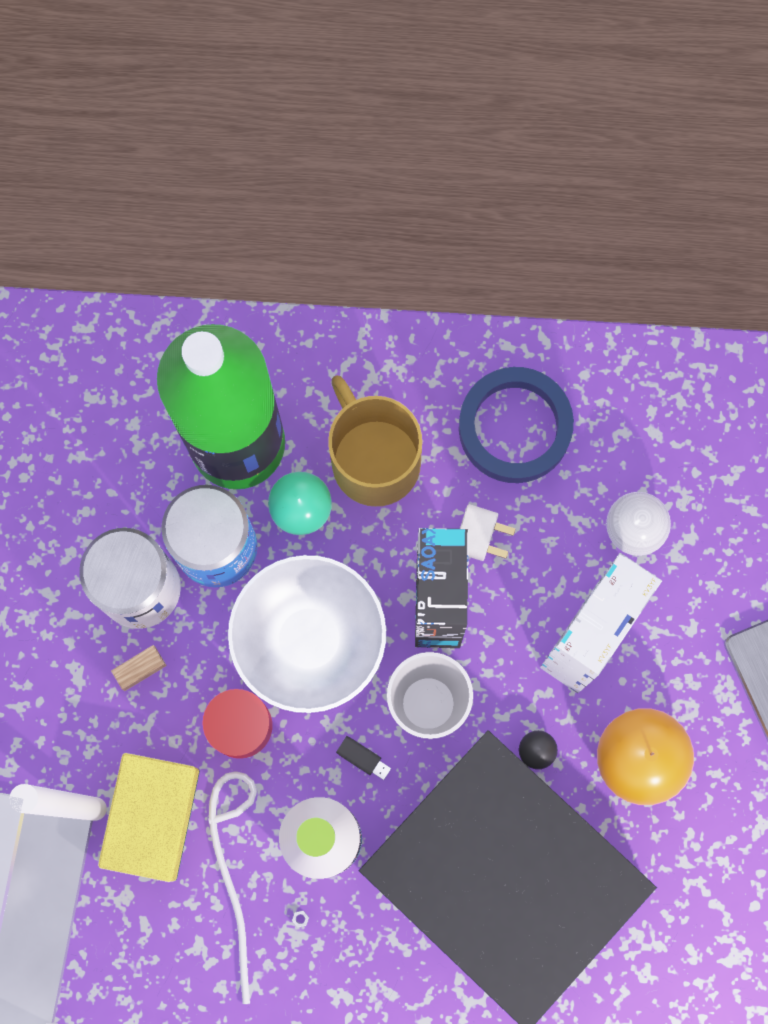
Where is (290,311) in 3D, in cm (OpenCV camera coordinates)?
(-8.7, -18.6, 170.0)

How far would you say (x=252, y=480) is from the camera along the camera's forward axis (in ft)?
5.398

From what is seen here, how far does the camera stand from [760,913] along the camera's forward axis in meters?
1.598

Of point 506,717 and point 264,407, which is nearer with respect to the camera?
point 264,407

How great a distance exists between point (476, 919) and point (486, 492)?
38.4cm

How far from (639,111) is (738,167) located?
0.162 metres

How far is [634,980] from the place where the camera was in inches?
62.52

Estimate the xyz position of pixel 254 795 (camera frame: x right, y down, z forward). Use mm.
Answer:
(-114, 250, 1614)

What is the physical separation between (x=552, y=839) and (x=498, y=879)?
0.057 meters

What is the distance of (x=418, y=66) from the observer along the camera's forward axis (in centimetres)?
263.2

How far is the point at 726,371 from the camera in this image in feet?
5.535

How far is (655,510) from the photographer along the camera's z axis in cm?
160.9

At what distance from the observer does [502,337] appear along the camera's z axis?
5.559 ft

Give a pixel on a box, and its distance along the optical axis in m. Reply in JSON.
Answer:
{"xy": [441, 587], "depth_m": 1.475}

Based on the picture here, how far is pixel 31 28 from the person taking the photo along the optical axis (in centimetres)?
264.7

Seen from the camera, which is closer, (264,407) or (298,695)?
(264,407)

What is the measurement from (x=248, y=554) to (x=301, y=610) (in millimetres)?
82

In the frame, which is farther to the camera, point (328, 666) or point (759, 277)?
point (759, 277)
